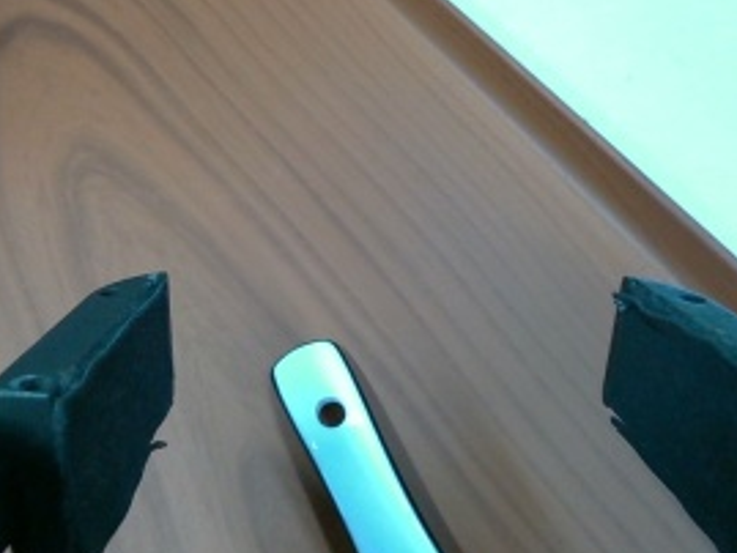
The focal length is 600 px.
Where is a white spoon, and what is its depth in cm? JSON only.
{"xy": [360, 480], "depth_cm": 12.1}
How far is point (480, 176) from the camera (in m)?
0.166
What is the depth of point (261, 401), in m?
0.140
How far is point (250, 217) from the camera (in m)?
0.164
